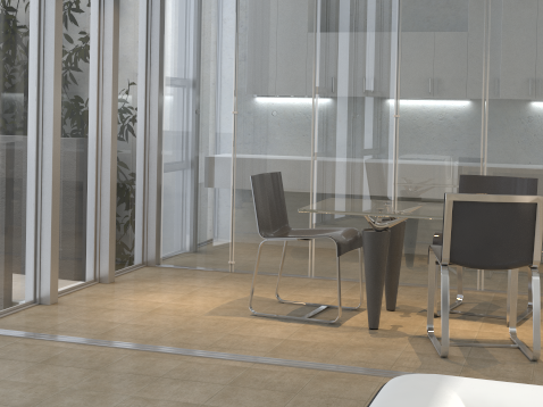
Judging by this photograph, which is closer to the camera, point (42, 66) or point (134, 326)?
point (134, 326)

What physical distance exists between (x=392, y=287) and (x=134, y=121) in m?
2.67

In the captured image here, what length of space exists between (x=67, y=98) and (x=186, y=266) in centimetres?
203

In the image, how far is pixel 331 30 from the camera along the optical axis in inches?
316

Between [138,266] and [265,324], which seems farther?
[138,266]

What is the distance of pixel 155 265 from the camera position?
8.58 metres

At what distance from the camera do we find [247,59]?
819cm

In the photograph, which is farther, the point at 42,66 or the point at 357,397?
the point at 42,66

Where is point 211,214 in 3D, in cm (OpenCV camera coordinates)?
(-50, 9, 841)

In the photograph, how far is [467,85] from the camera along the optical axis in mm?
7762

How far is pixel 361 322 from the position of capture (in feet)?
21.7

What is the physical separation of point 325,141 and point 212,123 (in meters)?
0.96

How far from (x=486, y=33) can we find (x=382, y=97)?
0.92 meters

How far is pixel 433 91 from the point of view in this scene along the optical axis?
25.6 ft

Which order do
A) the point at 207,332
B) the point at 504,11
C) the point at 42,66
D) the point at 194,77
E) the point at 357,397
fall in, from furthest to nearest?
the point at 194,77, the point at 504,11, the point at 42,66, the point at 207,332, the point at 357,397

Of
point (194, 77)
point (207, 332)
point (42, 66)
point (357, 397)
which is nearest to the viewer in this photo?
point (357, 397)

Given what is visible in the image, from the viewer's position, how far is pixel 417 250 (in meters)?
7.95

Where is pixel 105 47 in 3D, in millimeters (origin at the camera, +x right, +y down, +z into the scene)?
(-1267, -1188, 7561)

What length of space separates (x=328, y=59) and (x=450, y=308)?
2.24 meters

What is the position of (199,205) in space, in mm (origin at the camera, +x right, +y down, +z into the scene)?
(-605, 13, 8439)

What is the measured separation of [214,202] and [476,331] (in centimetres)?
274

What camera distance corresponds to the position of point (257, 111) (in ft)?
27.0

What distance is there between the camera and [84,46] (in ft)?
24.1
